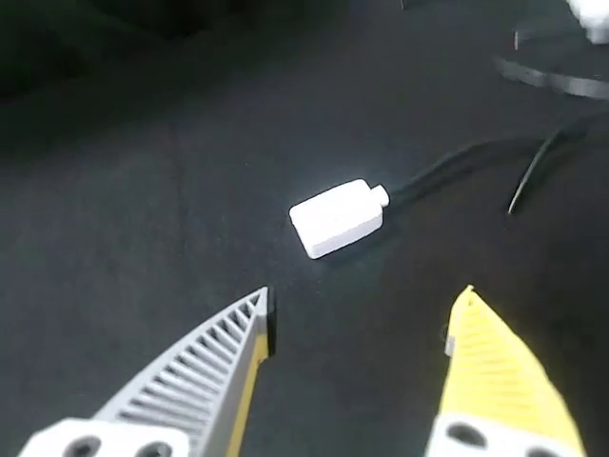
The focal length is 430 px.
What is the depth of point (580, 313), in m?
0.21
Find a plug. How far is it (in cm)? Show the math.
Location: (339, 216)
Endpoints: (299, 235), (387, 194)
Span in pixels = sqrt((387 - 299)^2 + (235 - 194)^2) = 97 px
True span ≈ 5.6 cm
Depth = focal length * true span / span in pixels = 430 * 5.6 / 97 = 24.8 cm
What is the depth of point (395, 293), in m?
0.24
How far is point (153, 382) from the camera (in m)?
0.09
